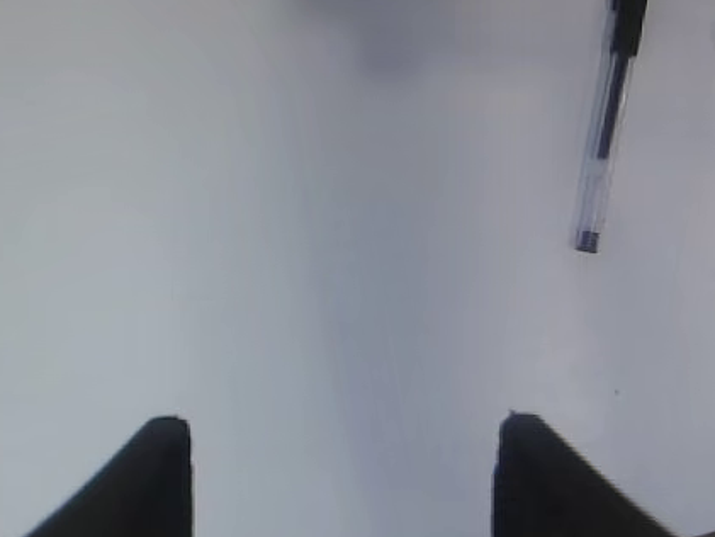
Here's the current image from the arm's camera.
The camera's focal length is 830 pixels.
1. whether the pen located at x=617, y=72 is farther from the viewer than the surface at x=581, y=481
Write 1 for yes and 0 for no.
1
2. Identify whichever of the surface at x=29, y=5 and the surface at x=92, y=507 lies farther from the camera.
surface at x=29, y=5
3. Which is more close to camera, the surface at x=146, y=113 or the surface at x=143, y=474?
surface at x=143, y=474
